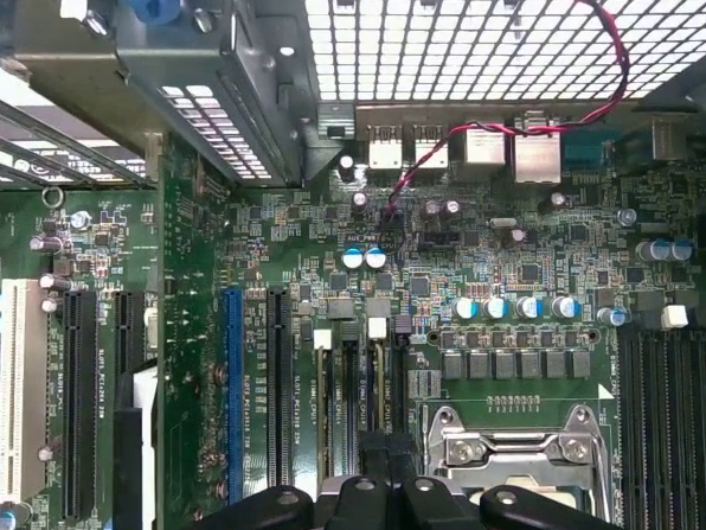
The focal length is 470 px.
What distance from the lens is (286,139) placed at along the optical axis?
0.159 meters

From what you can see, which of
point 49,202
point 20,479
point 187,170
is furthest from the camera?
point 49,202

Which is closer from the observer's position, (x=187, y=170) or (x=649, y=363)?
(x=187, y=170)

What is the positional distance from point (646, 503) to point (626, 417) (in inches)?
1.38

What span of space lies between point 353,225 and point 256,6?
4.03 inches

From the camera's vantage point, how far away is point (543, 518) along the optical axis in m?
0.100

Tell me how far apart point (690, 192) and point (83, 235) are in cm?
25.7

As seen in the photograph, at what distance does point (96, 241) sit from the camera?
0.196 m

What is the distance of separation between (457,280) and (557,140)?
6.5cm

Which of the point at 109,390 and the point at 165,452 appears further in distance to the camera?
the point at 109,390

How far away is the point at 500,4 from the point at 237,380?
0.156 m

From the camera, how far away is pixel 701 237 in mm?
195

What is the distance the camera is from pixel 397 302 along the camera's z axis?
19.4 centimetres

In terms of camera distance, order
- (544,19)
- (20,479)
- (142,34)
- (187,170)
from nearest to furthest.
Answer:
(142,34) < (544,19) < (187,170) < (20,479)

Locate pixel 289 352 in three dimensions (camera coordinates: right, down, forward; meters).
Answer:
(-0.026, 0.036, 0.190)

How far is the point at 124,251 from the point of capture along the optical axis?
196 millimetres

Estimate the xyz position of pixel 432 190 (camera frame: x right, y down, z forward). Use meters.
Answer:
(0.033, -0.031, 0.195)

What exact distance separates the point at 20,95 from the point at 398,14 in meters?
0.091

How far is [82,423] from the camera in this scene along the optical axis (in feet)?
0.614

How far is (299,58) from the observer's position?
13.0cm

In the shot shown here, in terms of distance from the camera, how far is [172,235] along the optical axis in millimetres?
131

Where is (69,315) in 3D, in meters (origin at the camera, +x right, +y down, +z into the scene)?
(-0.113, 0.020, 0.185)

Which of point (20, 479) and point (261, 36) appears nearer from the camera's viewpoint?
point (261, 36)
